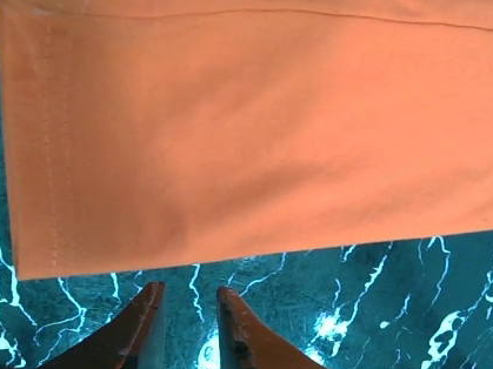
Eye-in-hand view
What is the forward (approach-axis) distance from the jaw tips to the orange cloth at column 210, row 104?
5.3 cm
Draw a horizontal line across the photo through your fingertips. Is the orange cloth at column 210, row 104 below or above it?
above
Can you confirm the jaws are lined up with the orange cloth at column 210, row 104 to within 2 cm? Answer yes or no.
no
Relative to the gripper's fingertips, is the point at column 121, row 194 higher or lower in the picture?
higher
